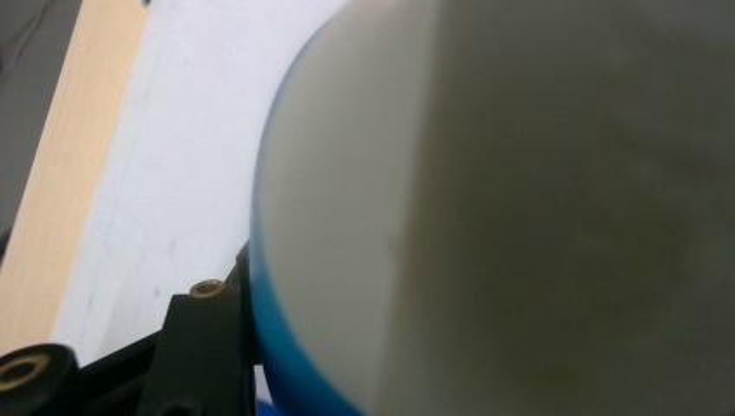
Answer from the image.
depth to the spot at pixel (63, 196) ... 15.0 inches
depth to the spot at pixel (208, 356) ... 2.6 inches
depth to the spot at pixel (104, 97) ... 15.0 inches
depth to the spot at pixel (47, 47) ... 45.6 inches
